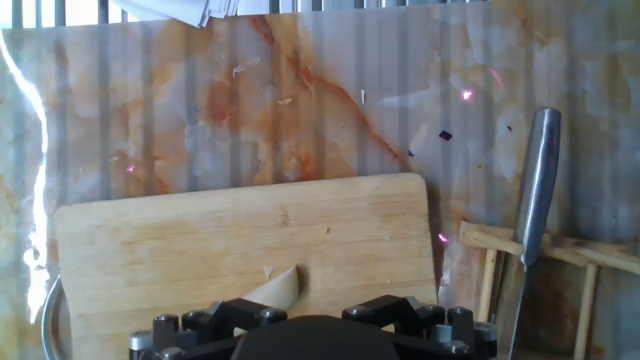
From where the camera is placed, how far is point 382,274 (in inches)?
16.10

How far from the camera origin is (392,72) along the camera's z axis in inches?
16.85

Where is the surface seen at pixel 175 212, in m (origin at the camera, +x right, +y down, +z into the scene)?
(-0.132, 0.033, 0.406)

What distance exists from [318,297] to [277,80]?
8.04 inches

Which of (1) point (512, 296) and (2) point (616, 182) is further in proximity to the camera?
(2) point (616, 182)

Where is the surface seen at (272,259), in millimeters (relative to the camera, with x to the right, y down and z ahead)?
(-46, 75, 407)

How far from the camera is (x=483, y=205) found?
429 millimetres

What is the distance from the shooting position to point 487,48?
43.0 cm

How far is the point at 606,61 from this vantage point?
0.431m

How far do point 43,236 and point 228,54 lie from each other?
241 mm

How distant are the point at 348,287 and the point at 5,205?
1.069 ft

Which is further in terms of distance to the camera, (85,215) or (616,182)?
(616,182)

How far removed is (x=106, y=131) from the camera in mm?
422

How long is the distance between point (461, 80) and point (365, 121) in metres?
0.099

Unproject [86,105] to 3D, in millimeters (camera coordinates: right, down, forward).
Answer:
(-220, -65, 422)

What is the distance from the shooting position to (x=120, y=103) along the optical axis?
0.423 metres

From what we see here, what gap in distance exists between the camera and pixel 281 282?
1.296 feet

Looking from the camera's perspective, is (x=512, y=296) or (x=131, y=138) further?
(x=131, y=138)

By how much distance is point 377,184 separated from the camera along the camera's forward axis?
410 millimetres

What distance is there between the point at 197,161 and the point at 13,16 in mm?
219

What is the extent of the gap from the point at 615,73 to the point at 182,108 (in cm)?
41.1
